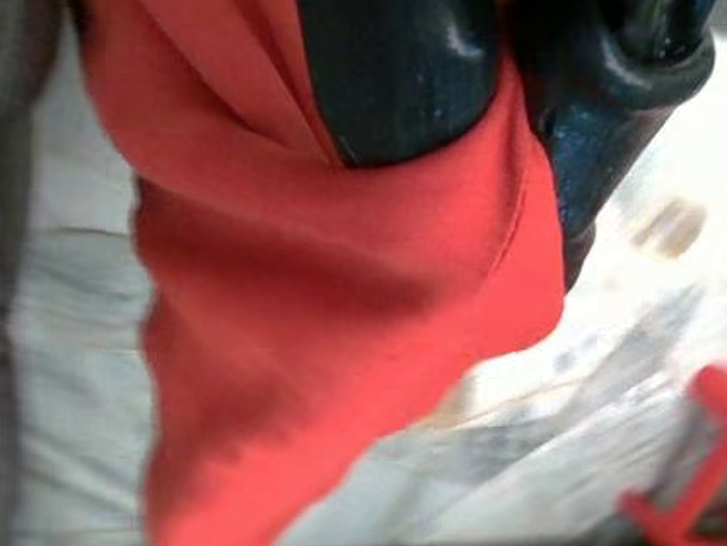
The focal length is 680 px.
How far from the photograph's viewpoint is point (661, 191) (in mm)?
896

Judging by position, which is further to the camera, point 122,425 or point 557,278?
point 122,425

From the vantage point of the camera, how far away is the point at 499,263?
6.4 cm

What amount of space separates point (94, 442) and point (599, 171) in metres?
0.900

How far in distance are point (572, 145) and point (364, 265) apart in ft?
0.077

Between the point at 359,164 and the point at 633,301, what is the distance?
0.999 metres

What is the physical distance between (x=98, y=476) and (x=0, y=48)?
0.703 metres

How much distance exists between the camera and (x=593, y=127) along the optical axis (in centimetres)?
5.9

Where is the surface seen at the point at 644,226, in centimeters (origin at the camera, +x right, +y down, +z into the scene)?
(39.2, -6.6, 91.6)

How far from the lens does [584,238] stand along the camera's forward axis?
74mm

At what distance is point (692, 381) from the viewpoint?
109.4 cm

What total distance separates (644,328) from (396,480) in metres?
0.448

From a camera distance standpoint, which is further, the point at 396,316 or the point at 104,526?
the point at 104,526

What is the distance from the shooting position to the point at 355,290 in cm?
6.9

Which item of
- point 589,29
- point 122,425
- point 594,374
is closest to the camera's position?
point 589,29

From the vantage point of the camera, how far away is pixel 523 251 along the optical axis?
0.065m

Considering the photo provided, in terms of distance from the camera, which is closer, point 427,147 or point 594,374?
point 427,147

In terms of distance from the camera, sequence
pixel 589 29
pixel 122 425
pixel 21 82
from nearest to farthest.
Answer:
1. pixel 589 29
2. pixel 21 82
3. pixel 122 425

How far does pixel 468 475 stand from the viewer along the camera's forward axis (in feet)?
3.448

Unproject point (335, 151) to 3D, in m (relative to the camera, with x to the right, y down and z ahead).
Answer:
(-0.003, -0.011, 0.066)

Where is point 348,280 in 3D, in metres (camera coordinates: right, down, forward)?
(-0.001, 0.001, 0.069)

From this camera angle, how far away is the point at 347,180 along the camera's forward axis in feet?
0.214
